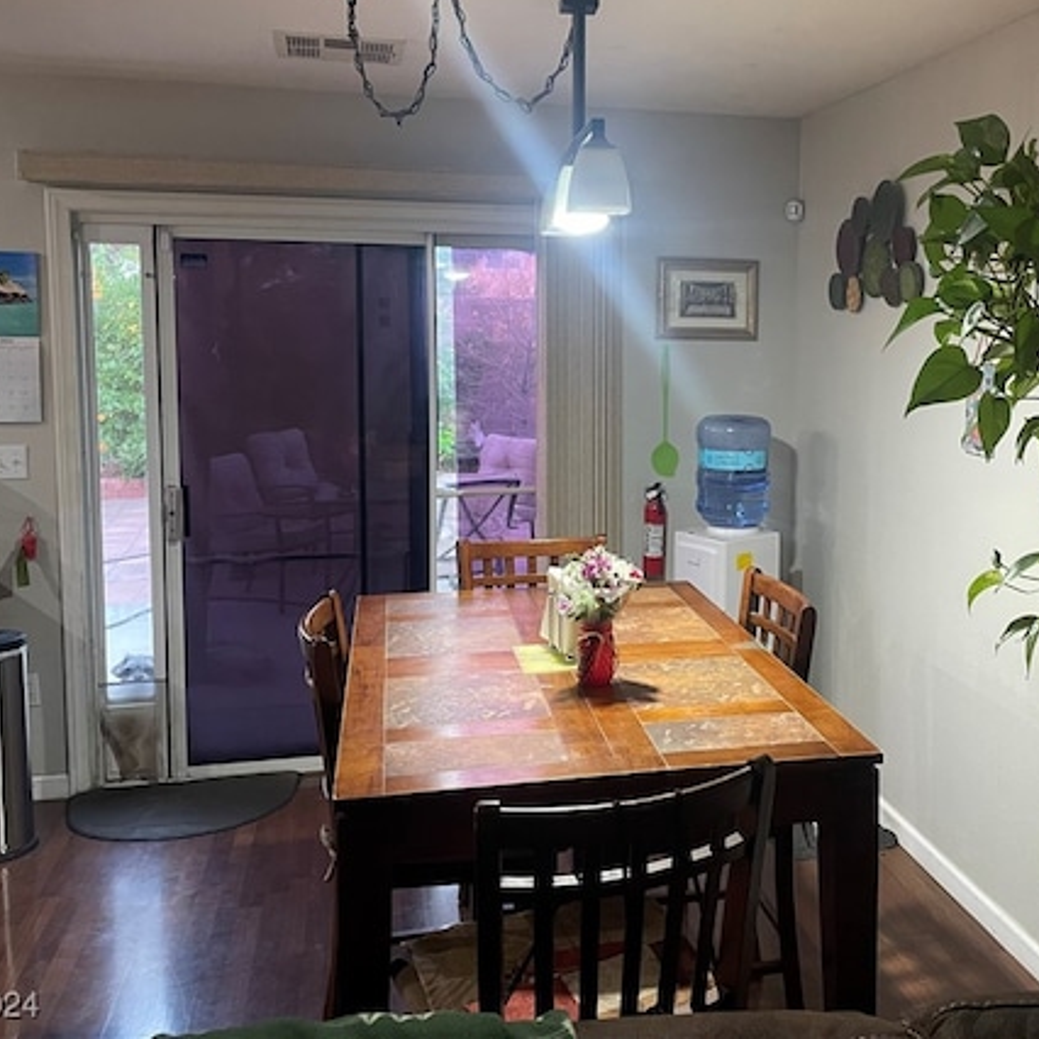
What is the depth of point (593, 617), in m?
2.500
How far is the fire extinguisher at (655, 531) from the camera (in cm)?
434.6
